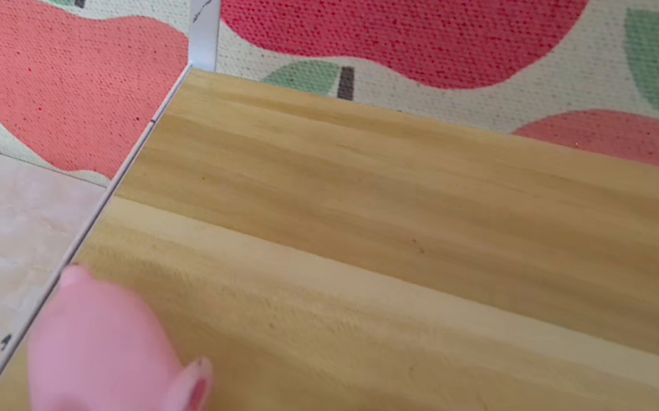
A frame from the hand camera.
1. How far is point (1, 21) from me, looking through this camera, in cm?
32.6 centimetres
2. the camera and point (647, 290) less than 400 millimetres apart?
yes
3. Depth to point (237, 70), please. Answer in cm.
33.5 centimetres
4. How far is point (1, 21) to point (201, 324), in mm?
300 millimetres
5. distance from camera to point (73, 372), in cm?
9.7 centimetres
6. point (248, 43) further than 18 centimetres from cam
yes
